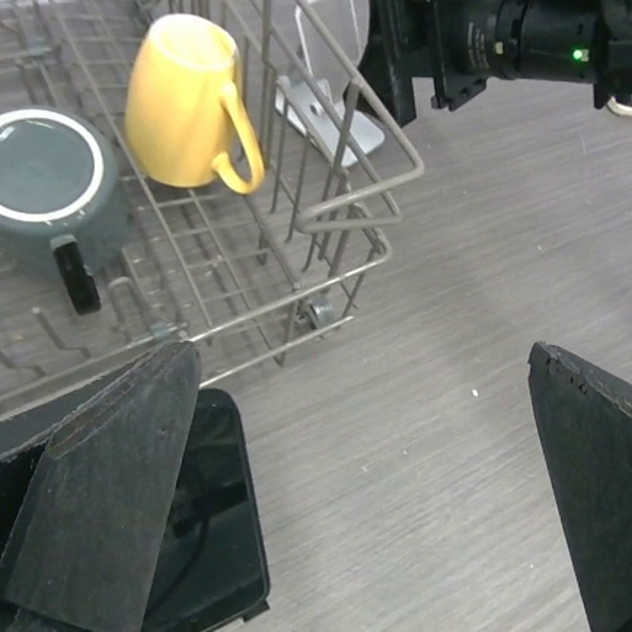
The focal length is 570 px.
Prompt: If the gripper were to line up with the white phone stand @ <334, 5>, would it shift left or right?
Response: left

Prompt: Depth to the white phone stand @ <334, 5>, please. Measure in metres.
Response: 0.479

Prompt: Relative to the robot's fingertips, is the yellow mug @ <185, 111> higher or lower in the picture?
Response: higher

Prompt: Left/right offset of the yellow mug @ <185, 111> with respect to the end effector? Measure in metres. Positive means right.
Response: -0.122

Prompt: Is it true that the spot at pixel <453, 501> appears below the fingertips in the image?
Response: yes

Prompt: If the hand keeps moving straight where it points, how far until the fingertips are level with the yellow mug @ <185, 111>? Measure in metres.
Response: 0.255

